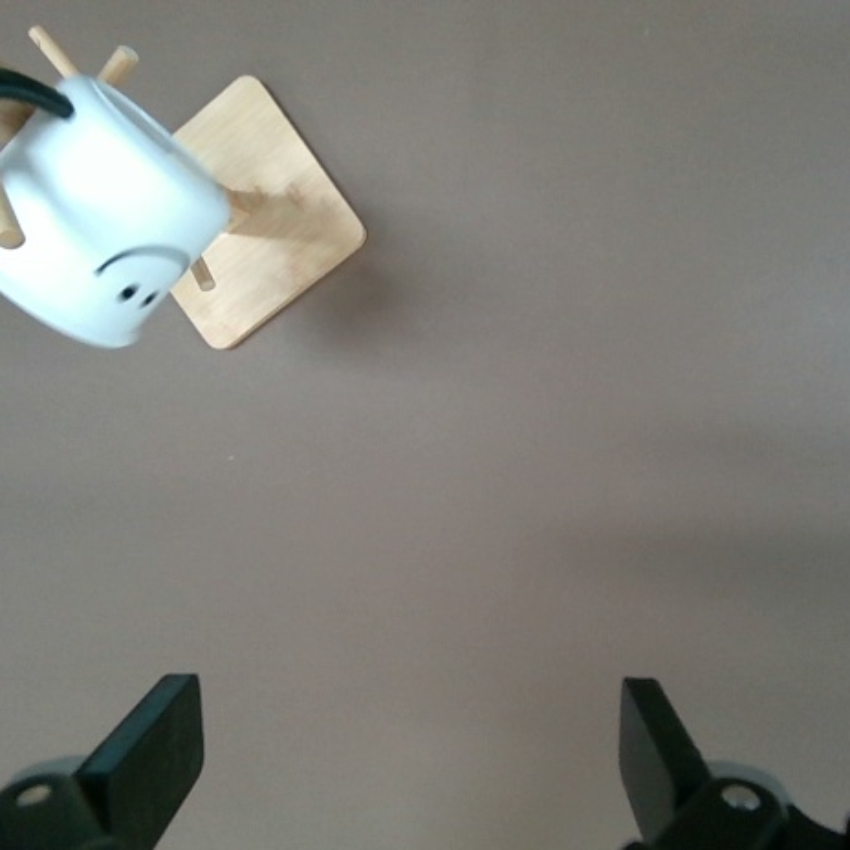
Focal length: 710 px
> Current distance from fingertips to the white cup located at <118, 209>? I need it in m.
0.250
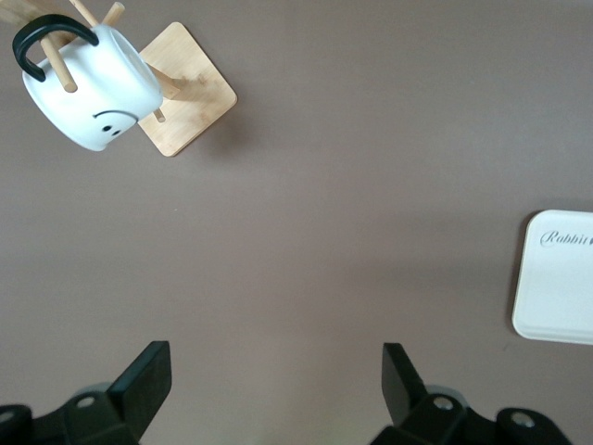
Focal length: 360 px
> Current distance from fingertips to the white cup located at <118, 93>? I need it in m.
0.293
